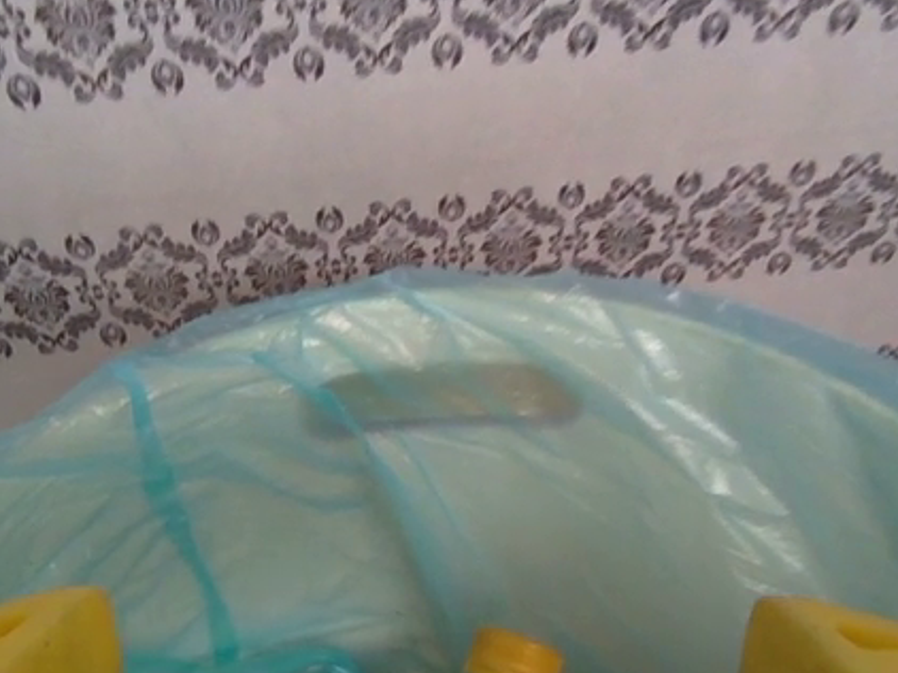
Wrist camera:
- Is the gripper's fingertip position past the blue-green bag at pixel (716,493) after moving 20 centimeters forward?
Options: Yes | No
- Yes
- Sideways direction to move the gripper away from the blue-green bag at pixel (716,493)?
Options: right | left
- left
